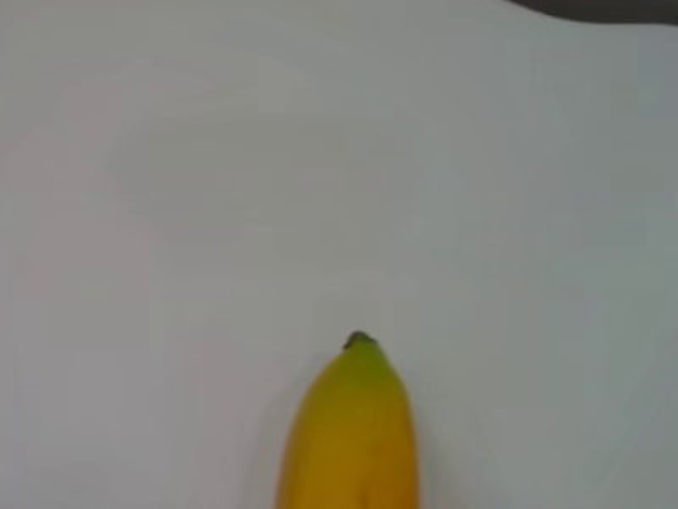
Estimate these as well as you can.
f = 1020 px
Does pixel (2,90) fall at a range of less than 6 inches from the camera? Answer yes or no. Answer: No
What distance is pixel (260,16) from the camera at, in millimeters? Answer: 414 millimeters
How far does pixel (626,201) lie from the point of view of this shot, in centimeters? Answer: 36.9 centimeters
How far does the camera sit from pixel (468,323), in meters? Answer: 0.328 meters
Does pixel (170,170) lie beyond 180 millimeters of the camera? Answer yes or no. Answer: Yes
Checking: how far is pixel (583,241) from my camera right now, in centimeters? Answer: 35.5 centimeters
